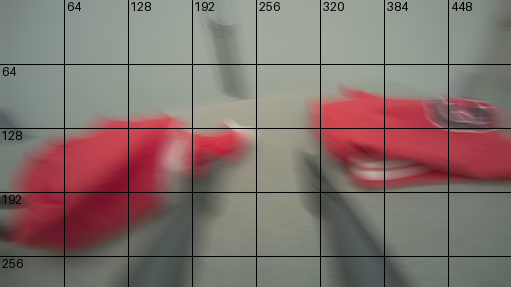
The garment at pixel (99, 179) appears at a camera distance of 0.166 meters.
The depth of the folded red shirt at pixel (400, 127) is 0.233 meters.
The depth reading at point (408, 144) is 0.205 meters.
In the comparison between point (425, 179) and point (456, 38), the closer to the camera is point (425, 179).
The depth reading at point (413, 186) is 0.205 meters.
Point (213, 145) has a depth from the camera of 0.248 meters.
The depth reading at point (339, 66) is 0.787 meters.
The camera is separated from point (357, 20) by 0.693 meters.
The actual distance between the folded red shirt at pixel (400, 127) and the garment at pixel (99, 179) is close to 0.319 meters.
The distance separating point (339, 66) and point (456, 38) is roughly 0.465 meters.
